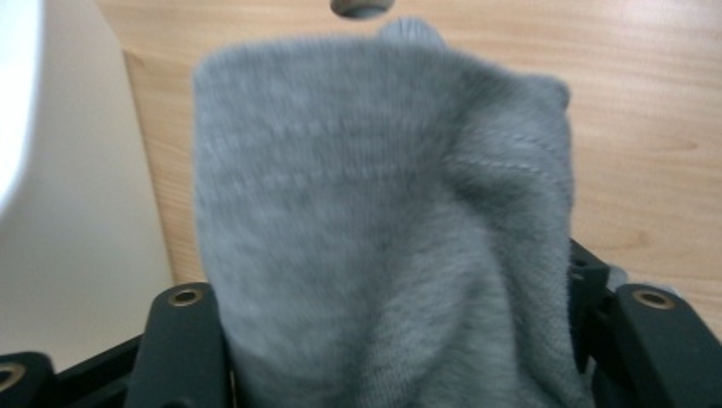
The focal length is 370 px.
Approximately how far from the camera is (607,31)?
0.24 meters

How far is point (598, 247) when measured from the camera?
164 mm

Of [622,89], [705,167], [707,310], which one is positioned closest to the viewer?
[707,310]

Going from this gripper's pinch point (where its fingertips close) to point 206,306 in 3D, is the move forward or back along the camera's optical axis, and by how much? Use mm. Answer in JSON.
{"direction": "back", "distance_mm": 43}

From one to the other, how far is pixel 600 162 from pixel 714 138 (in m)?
0.06

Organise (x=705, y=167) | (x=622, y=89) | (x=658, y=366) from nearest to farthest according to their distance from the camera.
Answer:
(x=658, y=366) < (x=705, y=167) < (x=622, y=89)

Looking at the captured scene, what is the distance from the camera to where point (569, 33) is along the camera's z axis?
0.792 ft

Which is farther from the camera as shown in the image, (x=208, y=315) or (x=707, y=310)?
(x=707, y=310)

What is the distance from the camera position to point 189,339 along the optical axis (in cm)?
6.1

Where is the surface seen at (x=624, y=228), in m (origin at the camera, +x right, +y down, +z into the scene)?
(0.120, 0.011, 0.168)

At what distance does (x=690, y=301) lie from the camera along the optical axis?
0.488 ft

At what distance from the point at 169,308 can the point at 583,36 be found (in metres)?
0.28

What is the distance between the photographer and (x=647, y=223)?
0.17 metres

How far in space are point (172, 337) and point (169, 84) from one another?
23.9 centimetres

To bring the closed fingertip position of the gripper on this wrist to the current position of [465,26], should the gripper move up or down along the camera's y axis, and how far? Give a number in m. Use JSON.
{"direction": "up", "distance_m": 0.130}

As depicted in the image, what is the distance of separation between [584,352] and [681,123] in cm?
18.6

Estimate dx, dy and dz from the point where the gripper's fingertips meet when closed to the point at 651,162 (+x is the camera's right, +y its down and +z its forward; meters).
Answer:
(0.138, -0.027, 0.072)

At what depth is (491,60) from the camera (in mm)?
235

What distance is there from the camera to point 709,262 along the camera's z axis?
156 millimetres

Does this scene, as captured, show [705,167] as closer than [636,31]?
Yes

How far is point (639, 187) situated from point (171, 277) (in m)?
0.23

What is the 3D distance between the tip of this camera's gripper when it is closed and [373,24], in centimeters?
20.5

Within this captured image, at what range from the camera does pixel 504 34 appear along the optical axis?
0.25 m

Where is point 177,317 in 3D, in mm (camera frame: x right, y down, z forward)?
(-33, 21, 67)

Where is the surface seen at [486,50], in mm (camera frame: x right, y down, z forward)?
(82, -100, 241)

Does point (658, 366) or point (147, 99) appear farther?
point (147, 99)
